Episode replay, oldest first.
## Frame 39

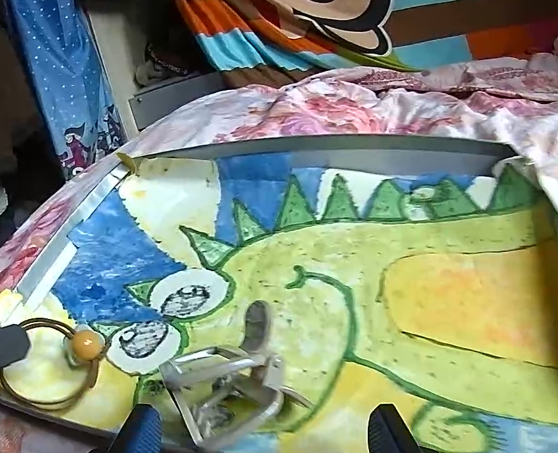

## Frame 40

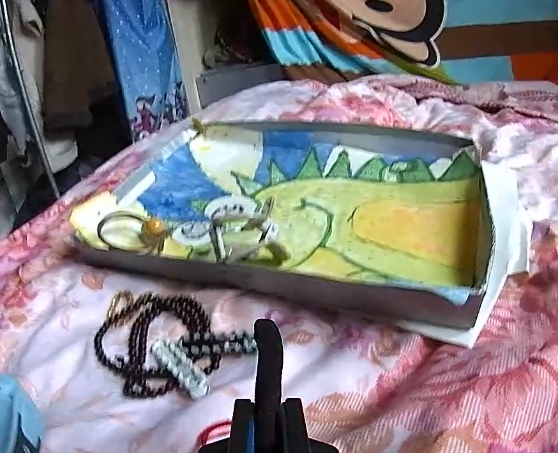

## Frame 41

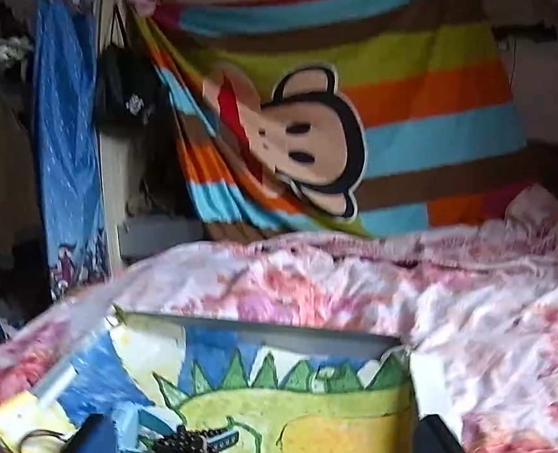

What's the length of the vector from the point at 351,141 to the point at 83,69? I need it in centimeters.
107.1 cm
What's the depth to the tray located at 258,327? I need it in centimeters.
43.3 cm
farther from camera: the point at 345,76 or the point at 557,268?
the point at 345,76
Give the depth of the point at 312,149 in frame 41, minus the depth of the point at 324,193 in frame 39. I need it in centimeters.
132.5 cm
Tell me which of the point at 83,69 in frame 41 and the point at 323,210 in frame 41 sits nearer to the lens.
the point at 83,69 in frame 41
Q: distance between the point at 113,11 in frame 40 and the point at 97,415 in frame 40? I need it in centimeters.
123.6 cm
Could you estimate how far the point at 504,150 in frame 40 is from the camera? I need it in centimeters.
56.1 cm
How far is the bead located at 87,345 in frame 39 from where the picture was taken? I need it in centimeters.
19.5 cm
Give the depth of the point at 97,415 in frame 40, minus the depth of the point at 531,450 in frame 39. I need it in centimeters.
9.3 cm
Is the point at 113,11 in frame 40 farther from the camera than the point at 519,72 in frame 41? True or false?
false
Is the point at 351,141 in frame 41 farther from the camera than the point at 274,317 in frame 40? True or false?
true
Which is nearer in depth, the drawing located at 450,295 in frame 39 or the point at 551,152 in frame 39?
the drawing located at 450,295 in frame 39
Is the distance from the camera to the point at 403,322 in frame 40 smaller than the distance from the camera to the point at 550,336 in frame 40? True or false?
false
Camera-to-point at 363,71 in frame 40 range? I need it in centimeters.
133.6 cm
